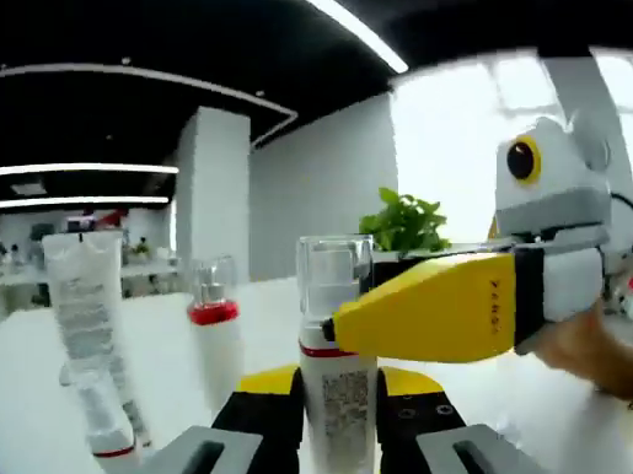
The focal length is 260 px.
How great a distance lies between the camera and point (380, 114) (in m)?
2.559

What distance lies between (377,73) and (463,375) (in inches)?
122.85

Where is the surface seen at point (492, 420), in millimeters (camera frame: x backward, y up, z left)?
(-154, -170, -161)

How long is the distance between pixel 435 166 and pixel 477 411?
243.8 centimetres

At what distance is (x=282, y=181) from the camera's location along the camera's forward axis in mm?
3499

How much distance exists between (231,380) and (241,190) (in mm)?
2988

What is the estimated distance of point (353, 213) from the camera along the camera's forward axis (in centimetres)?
274.4

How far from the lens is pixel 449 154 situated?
2.140 meters

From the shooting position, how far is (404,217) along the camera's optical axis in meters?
0.896

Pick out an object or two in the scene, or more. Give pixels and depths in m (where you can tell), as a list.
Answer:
- green plant (404, 224): 0.886 m
- tall white tube (86, 300)
- white table (11, 394)
- white bottle (338, 411): 0.083 m
- small red-banded bottle (216, 330): 0.170 m

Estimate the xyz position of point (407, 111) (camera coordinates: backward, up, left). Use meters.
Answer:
(-2.405, 1.342, -0.935)

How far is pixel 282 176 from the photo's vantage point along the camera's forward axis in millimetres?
3503

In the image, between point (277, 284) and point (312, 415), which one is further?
point (277, 284)

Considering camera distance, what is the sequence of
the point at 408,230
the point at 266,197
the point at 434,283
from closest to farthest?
the point at 434,283
the point at 408,230
the point at 266,197

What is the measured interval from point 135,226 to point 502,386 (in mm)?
5532

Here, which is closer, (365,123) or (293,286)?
(293,286)

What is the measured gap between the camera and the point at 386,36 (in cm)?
190.6

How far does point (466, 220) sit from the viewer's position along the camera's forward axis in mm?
2045
